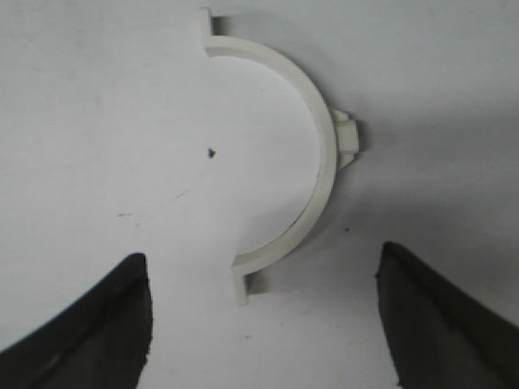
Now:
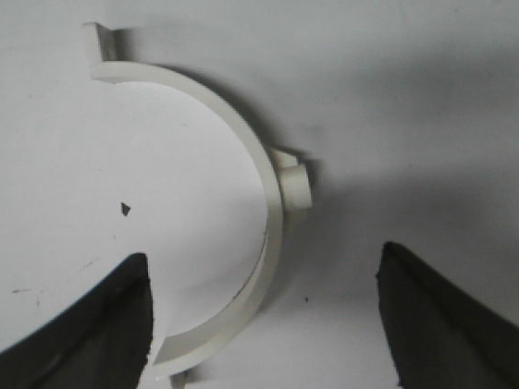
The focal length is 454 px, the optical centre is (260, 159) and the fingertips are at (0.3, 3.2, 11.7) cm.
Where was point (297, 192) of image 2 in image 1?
[348, 140]
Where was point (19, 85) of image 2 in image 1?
[139, 55]
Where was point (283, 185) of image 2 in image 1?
[338, 133]
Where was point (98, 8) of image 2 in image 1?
[204, 0]
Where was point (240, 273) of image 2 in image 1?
[297, 206]
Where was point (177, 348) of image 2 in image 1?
[247, 258]
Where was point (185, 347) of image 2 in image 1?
[254, 257]
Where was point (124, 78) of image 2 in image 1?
[225, 49]
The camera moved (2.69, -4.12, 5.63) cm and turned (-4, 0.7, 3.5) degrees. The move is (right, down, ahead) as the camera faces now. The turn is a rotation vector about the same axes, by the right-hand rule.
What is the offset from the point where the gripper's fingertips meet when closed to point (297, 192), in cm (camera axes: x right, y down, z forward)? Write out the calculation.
Same point in image 1: (348, 140)
Lens distortion: small
Corrected for the turn = (348, 140) rotated by (4, -0.7, -3.5) degrees = (340, 103)
Parallax in y = 103 - 192 = -89 px
Pixels from centre = 103 - 159 = -56 px
Depth = (focal length * move down - pixels from centre * move ahead) / parallax = (454 * (-4.12) - (-56) * 5.63) / (-89) = (-1870.48 - (-315.28)) / (-89) = -1555.2 / (-89) = 17.5 cm
Right of the camera = (x - centre x) * depth / focal length = (297 - 260) * 17.5 / 454 = 1.4 cm
Down from the camera = (y - centre y) * depth / focal length = (192 - 159) * 17.5 / 454 = 1.3 cm
From the fingertips = (right, down, depth) - fingertips = (1.4, 1.3, 17.5) - (0.3, 3.2, 11.7) = (1.1, -1.9, 5.8) cm
Between the fingers? no
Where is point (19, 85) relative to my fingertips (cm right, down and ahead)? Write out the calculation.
Same point in image 1: (139, 55)
Lens distortion: small
Corrected for the turn = (139, 55) rotated by (4, -0.7, -3.5) degrees = (124, 29)
Parallax in x = 124 - 19 = 105 px
Pixels from centre = 124 - 260 = -136 px
Depth = (focal length * move right - pixels from centre * move ahead) / parallax = (454 * 2.69 - (-136) * 5.63) / 105 = (1221.26 - (-765.68)) / 105 = 1986.94 / 105 = 18.9 cm
Right of the camera = (x - centre x) * depth / focal length = (19 - 260) * 18.9 / 454 = -10.0 cm
Down from the camera = (y - centre y) * depth / focal length = (85 - 159) * 18.9 / 454 = -3.1 cm
From the fingertips = (right, down, depth) - fingertips = (-10.0, -3.1, 18.9) - (0.3, 3.2, 11.7) = (-10.3, -6.3, 7.2) cm
Between the fingers? no
